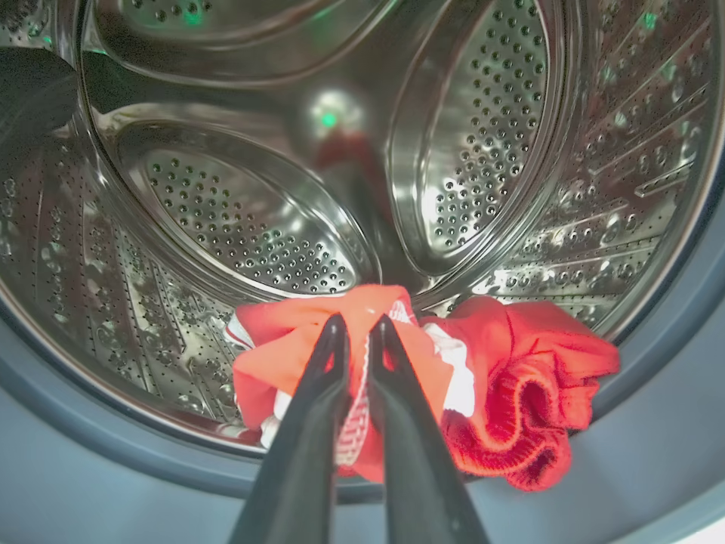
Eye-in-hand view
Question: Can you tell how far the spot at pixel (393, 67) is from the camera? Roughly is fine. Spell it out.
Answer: thirty-three centimetres

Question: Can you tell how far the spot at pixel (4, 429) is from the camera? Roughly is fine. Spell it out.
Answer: fourteen centimetres

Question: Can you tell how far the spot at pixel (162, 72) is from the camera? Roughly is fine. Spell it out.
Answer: thirty-two centimetres

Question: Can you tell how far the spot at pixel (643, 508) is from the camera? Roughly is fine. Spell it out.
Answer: fourteen centimetres

